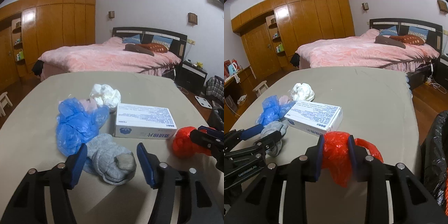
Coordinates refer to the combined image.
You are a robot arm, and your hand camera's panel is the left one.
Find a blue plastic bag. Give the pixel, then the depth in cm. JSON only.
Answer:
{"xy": [77, 126], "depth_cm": 13.8}

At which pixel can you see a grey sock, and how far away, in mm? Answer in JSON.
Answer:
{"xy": [112, 163], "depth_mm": 101}

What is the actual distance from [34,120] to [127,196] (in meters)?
0.24

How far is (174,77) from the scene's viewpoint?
56.68 inches

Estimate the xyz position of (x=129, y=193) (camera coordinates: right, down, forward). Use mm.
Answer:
(21, 99, 100)

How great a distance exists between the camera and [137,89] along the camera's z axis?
0.31 metres

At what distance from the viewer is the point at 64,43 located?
2.32 metres

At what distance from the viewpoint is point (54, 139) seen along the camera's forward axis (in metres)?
0.16

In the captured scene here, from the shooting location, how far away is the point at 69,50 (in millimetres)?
1130

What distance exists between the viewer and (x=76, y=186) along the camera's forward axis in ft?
0.34

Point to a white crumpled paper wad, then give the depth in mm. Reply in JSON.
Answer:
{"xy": [106, 94], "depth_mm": 215}

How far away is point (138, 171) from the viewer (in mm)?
124

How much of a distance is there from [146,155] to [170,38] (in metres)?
2.33

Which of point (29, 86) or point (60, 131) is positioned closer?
point (60, 131)

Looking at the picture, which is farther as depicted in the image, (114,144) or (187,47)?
(187,47)

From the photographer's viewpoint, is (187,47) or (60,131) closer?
(60,131)

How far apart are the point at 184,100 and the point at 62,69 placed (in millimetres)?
723

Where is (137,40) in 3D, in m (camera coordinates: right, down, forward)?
(0.557, -1.561, 1.879)

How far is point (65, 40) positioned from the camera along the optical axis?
2275 mm

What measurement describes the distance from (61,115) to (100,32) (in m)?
3.57
